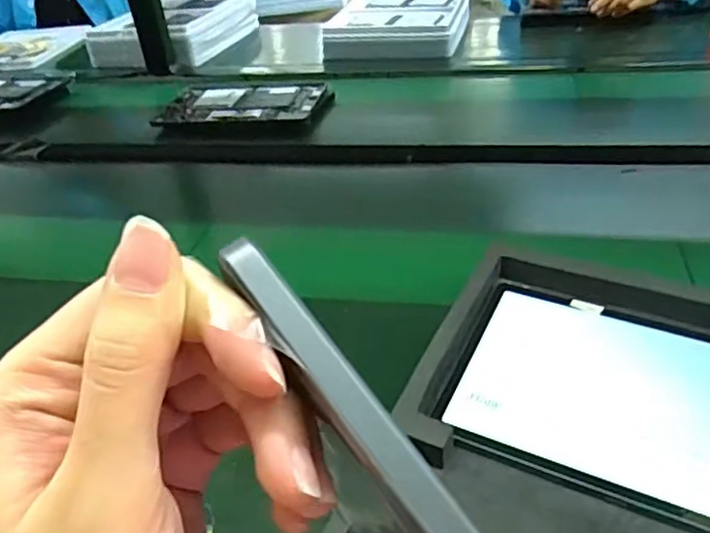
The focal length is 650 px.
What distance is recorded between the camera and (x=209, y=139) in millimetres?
1021

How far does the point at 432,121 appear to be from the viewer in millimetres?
1323

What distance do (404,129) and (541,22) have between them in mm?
400

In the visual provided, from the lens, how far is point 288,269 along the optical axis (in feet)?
4.48

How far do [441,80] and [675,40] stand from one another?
0.48 metres

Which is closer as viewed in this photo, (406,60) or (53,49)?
(406,60)

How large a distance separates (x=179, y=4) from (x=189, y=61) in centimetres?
32.0

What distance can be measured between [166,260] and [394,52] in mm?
1229

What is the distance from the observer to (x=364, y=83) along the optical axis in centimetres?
131.8

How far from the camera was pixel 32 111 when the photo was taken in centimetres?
123.7

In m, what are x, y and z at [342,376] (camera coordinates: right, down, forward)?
(-0.002, 0.021, 0.124)

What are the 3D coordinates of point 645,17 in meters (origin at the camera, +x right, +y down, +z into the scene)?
(0.607, -0.521, 1.382)

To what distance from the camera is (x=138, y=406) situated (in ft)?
0.40

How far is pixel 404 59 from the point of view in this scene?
4.206 ft

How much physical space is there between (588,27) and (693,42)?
202 millimetres

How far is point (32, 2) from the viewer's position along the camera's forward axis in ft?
5.87

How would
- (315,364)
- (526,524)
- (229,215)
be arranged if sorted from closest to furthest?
(315,364), (526,524), (229,215)

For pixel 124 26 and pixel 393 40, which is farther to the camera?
pixel 124 26

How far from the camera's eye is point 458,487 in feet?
1.36

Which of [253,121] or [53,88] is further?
[53,88]

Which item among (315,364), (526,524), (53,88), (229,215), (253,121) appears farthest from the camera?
(229,215)

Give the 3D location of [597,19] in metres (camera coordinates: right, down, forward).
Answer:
(0.500, -0.508, 1.357)

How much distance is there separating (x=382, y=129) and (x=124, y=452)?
1.28 m
